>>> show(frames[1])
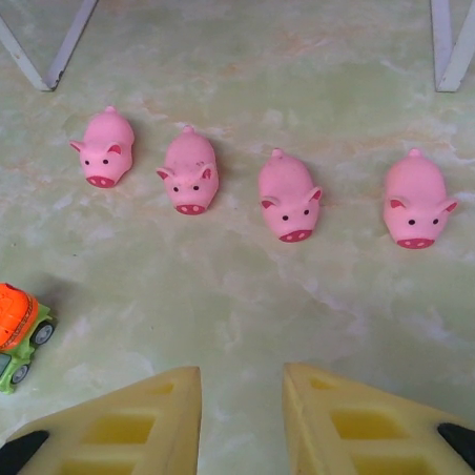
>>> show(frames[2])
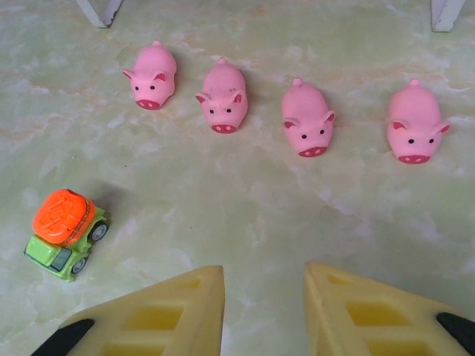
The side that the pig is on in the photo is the right.
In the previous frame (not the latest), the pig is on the left.
